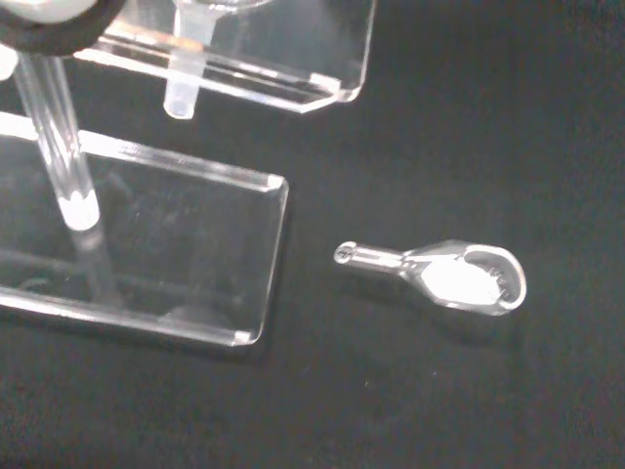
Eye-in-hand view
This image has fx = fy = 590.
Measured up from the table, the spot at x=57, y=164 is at 5.5 cm.
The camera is 29.4 cm above the table.
